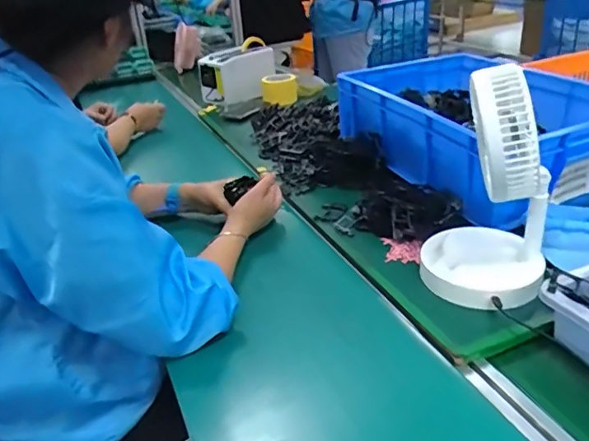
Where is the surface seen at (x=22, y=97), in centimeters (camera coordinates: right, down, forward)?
(-29.9, -13.6, 58.4)

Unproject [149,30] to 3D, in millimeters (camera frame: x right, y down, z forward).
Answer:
(-558, -731, 2051)

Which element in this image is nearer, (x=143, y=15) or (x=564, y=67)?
(x=564, y=67)

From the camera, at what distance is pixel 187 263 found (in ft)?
2.220

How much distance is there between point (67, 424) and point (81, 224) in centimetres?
32.8

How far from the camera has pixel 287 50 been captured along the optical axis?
2166mm

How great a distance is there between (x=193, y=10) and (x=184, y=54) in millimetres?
790

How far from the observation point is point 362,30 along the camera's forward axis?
2186mm

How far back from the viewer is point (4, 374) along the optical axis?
2.152 feet

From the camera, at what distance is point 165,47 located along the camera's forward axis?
2416 mm

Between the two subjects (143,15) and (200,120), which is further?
(143,15)

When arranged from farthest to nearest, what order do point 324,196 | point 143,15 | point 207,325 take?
point 143,15 → point 324,196 → point 207,325

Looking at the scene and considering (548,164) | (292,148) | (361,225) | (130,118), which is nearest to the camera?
(548,164)

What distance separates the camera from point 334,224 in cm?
86.8

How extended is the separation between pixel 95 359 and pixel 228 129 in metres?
0.750

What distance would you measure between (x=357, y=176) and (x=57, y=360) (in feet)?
1.951

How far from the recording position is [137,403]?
76.2cm

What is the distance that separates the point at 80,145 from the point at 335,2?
66.29 inches

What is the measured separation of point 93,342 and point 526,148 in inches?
23.11

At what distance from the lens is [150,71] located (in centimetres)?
187.3

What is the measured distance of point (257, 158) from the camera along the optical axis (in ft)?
3.868

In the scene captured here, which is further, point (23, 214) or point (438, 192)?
point (438, 192)

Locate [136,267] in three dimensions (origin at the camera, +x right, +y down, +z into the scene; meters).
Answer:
(-0.176, 0.053, 0.592)
